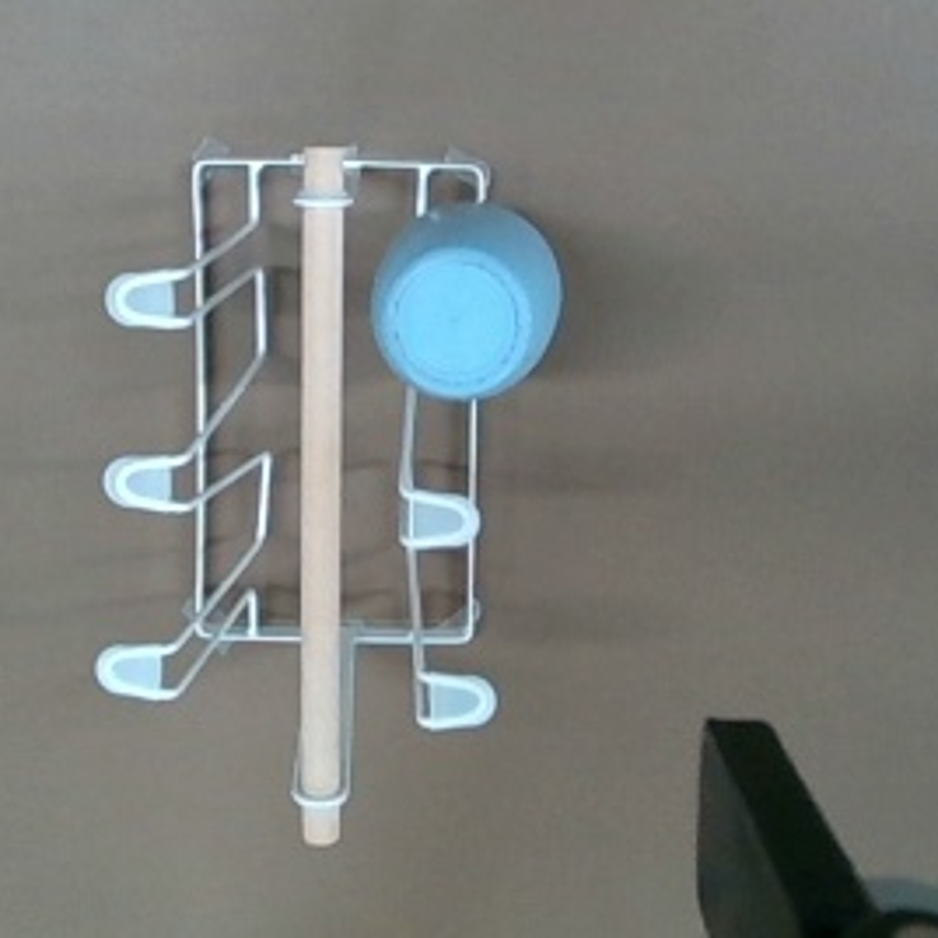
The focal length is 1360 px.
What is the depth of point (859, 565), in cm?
65.1
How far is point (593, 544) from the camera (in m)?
0.65
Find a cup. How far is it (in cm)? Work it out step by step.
Pixel: (467, 302)
Edge pixels: (467, 204), (467, 400)
Apparent size = 400 - 204 = 196 px
Real size ≈ 7.1 cm
Depth = focal length × real size / apparent size = 1360 × 7.1 / 196 = 49.3 cm
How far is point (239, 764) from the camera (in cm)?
66.8
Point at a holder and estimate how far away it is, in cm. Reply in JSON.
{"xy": [159, 474], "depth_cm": 49.1}
